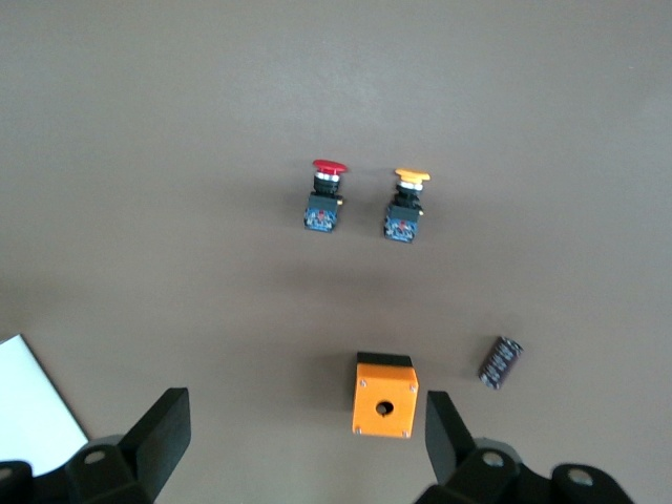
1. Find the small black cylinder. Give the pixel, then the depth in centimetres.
[501, 362], 51 cm
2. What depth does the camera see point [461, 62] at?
44 cm.
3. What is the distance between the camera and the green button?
I can't tell, because I don't see any green button.
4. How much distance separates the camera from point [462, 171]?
47 cm.
